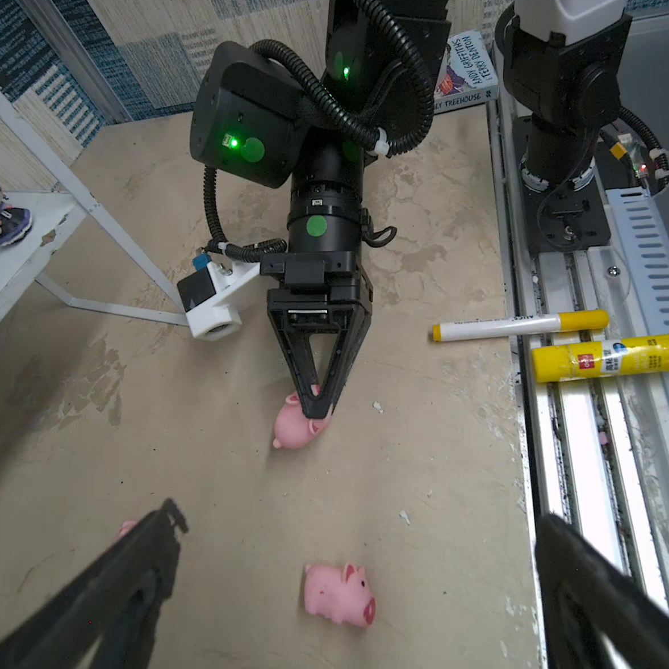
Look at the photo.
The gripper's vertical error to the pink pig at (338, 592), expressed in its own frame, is 0.16m down.
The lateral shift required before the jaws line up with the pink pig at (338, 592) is 0.01m left.
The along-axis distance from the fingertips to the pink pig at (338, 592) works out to 0.08m.
